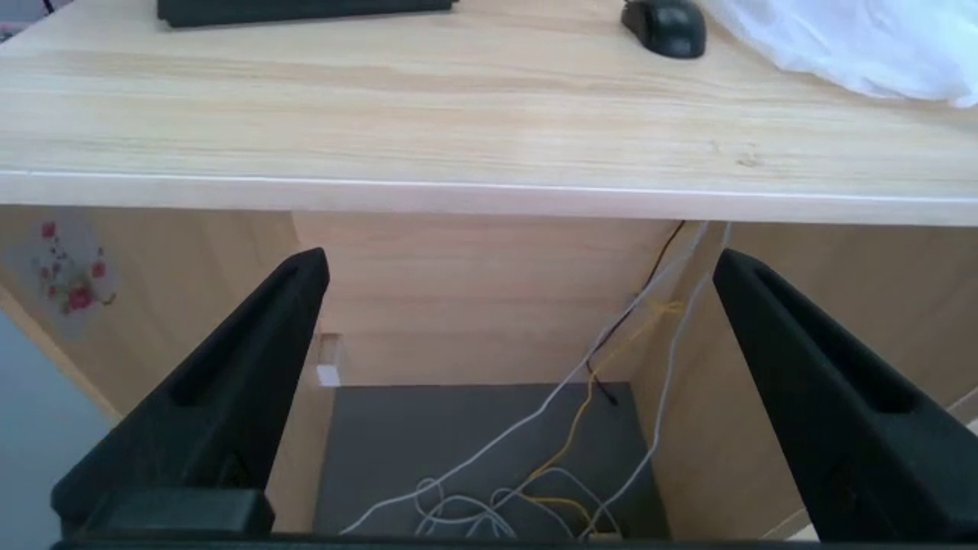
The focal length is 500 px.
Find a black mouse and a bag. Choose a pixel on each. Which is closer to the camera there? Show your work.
Black mouse: pixel (667, 23), depth ≈ 37.7 cm
Bag: pixel (891, 48), depth ≈ 33.9 cm
Depths: 33.9 < 37.7
Closer: bag
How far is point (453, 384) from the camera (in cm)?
124.3
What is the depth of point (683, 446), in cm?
102.1
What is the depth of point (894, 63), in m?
0.343
